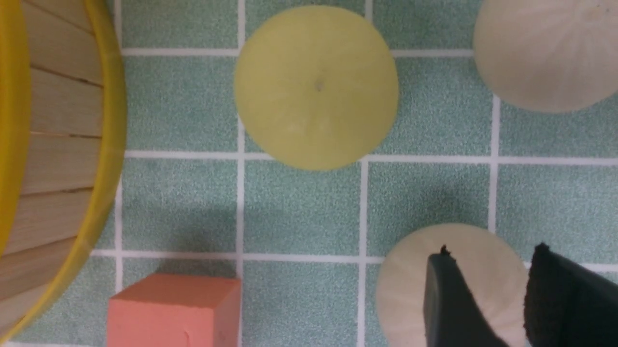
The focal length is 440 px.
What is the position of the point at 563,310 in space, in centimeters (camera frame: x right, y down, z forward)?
(5.7, 3.0, 10.2)

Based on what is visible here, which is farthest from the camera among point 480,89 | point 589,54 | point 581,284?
point 480,89

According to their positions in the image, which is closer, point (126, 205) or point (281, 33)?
point (281, 33)

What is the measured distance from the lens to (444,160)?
0.546ft

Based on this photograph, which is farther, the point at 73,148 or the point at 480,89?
the point at 480,89

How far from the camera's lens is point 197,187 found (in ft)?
0.56

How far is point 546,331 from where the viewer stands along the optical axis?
0.11 m

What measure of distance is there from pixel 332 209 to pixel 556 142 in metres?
0.09

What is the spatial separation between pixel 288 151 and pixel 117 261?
0.09 m

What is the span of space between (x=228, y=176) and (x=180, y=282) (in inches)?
1.71

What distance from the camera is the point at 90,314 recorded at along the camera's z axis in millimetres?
177

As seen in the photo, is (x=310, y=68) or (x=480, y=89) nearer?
(x=310, y=68)

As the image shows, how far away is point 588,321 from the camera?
93 mm

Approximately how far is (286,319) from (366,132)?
8.3 cm

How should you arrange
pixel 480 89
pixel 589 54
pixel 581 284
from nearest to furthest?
pixel 581 284 < pixel 589 54 < pixel 480 89

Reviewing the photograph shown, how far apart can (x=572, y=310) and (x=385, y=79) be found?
0.265 feet

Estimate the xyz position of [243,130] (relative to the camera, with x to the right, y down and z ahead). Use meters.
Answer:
(-0.029, -0.020, 0.171)

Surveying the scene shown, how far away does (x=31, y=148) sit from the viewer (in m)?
0.12

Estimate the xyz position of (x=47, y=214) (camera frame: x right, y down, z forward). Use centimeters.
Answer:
(-8.5, 1.0, 13.9)

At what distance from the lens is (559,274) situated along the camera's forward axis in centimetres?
10.4

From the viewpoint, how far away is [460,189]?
166mm

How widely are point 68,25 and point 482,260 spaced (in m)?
0.15

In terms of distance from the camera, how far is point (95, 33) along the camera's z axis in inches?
6.17
